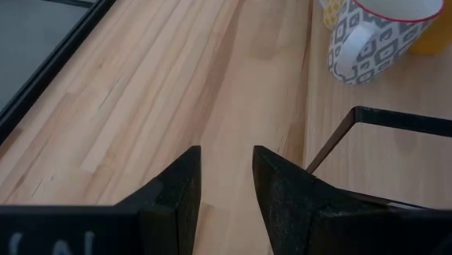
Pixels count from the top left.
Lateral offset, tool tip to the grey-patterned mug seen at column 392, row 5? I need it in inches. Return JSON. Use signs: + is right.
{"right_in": 7.0}
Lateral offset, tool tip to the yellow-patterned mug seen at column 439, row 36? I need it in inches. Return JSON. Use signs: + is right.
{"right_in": 11.0}
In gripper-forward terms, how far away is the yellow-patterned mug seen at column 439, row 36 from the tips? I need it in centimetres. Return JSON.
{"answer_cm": 23.5}
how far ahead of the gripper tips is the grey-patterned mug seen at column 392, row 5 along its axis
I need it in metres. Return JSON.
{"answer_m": 0.184}
